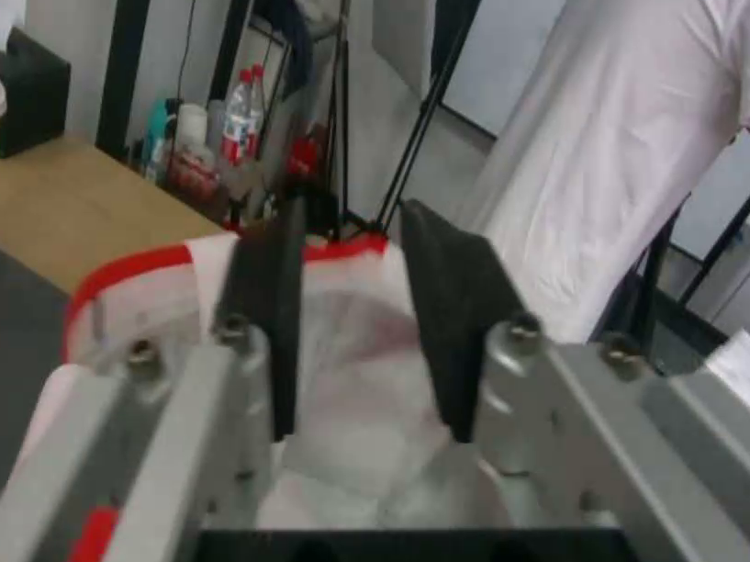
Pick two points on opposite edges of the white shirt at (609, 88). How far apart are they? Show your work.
True size ~ 32.4 cm
Edges: (548, 42), (710, 165)
Apparent size = sqrt((710 - 548)**2 + (165 - 42)**2) = 203 px
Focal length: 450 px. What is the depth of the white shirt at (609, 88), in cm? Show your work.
Depth = focal length * true size / apparent size = 450 * 32.4 / 203 = 71.8 cm
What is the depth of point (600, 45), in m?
0.711
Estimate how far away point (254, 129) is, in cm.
127.7
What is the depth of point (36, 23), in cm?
73.7
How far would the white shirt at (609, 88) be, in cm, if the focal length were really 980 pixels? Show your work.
Depth = focal length * true size / apparent size = 980 * 32.4 / 203 = 156.4 cm
